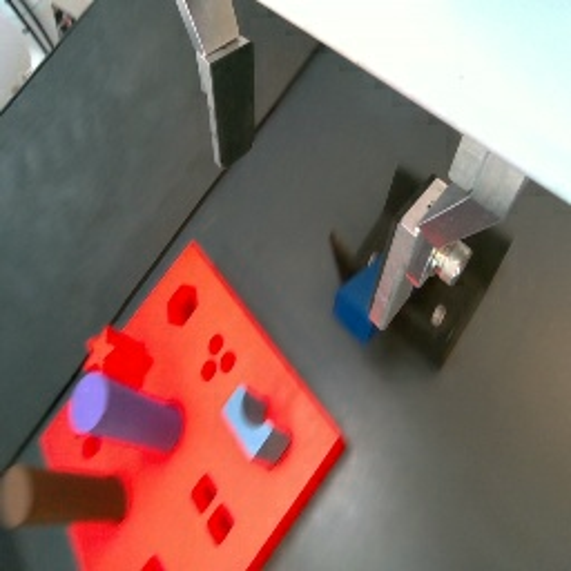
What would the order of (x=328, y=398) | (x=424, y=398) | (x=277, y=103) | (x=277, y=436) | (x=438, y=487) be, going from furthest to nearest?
(x=277, y=103) → (x=328, y=398) → (x=424, y=398) → (x=438, y=487) → (x=277, y=436)

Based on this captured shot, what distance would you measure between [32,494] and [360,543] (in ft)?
0.842

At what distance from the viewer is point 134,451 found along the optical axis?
0.337 meters

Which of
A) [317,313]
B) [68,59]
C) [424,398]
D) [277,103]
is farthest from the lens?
[277,103]

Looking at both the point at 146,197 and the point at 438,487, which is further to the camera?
the point at 146,197

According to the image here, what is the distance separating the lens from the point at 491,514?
280mm

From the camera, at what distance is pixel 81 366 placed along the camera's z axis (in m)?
0.455

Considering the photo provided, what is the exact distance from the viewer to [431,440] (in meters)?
0.310

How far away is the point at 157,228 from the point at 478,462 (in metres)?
0.407

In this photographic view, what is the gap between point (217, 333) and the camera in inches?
13.81

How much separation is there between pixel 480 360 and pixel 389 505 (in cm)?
12.9

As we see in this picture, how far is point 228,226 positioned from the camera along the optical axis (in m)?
0.453

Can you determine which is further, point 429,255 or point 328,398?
point 328,398

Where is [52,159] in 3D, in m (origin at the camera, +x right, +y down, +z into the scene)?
(-0.270, -0.115, 0.412)

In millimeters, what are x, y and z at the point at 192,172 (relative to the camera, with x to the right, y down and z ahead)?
(-114, -115, 465)

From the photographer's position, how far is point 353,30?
0.078 metres

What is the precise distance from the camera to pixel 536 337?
0.309 meters

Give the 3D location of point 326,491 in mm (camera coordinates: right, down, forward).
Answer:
(44, 142, 322)

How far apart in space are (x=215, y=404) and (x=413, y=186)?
25.5 centimetres

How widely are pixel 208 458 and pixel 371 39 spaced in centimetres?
29.6

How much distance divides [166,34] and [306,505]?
43.8 centimetres

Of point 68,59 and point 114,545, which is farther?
point 68,59

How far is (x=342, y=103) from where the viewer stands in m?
0.461
